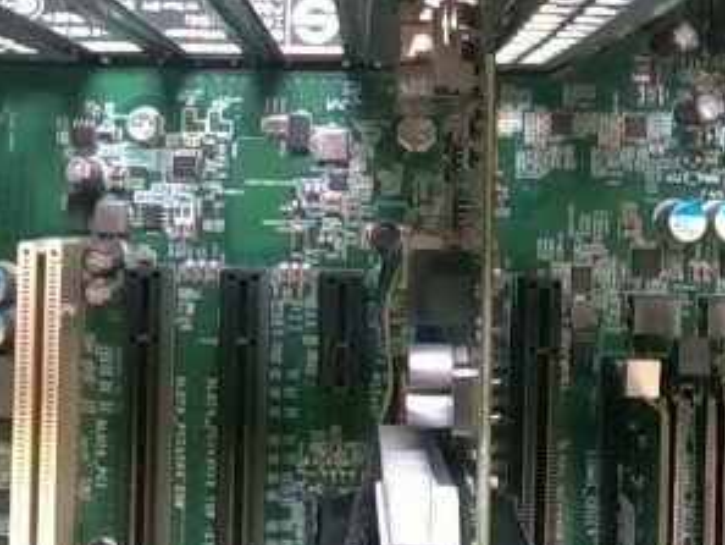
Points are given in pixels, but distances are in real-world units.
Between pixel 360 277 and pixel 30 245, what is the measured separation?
0.068 metres

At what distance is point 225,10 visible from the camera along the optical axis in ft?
0.479

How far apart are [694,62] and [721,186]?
2.7 centimetres

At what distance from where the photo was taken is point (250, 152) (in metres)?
0.206

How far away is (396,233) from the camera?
20.8 cm

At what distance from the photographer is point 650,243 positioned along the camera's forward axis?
20.7cm

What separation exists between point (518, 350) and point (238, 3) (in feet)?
0.330

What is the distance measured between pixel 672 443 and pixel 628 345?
0.022 meters

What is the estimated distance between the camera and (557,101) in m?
0.205

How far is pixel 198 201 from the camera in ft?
0.680

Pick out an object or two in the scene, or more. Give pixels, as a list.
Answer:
- gpu [416,543]

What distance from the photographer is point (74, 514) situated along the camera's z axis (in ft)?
0.688

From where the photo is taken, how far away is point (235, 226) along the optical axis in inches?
8.18

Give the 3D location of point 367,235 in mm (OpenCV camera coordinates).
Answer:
(1, -8, 208)

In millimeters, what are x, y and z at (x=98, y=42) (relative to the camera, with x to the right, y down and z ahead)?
(-52, -46, 186)
